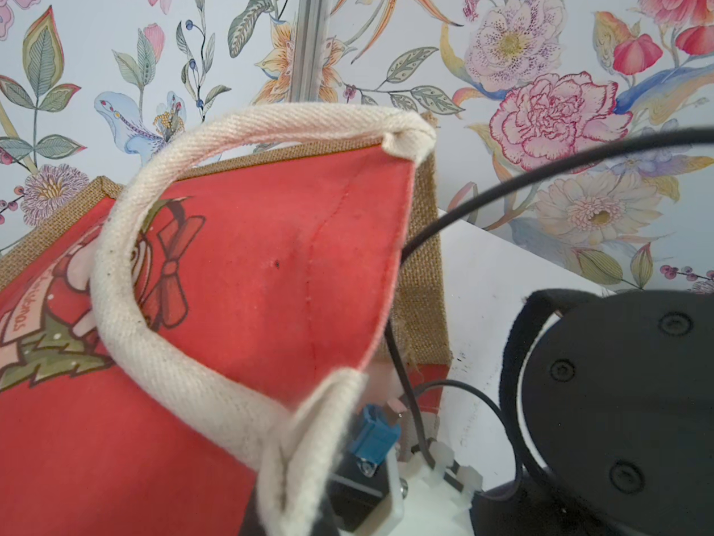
Query: Pixel x=362, y=524 — depth (centimeters)? Digits only.
Result: 13.3
Query: depth of pixel x=495, y=45
(Unit: centimeters) Digits only.
Result: 57.8
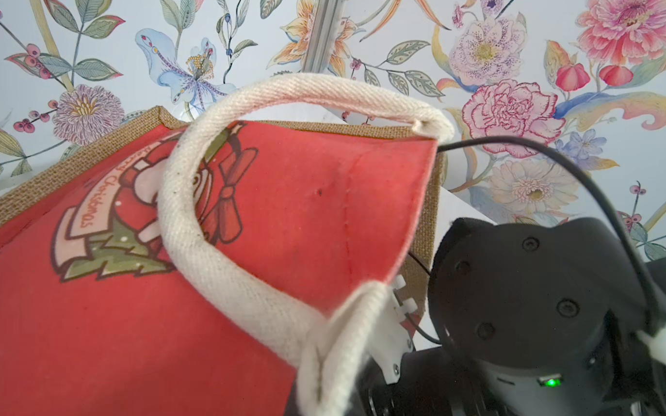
Query: Pixel x=18, y=81 — depth (centimeters)? Digits only.
Result: 36.2
Query: depth of pixel x=512, y=93
(Unit: centimeters) Digits only.
Result: 57.2
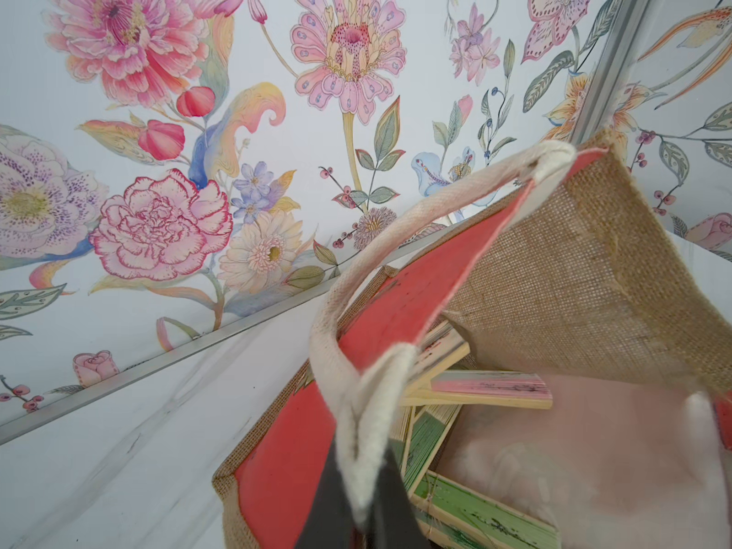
Query: Pixel x=423, y=27 — depth (centimeters)? Digits only.
Result: 38.6
Query: depth of pixel x=144, y=35
(Unit: centimeters) Digits only.
Result: 27.1
